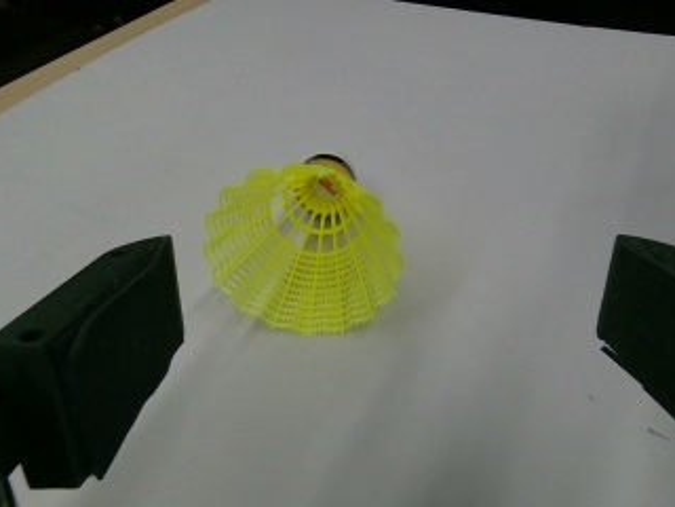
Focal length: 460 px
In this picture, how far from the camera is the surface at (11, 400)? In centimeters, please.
6.4
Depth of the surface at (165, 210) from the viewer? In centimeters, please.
22.2
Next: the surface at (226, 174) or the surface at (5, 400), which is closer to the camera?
surface at (5, 400)
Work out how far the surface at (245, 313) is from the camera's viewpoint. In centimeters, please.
17.8
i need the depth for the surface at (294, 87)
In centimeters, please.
29.0
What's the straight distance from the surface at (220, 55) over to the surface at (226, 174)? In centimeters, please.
13.8
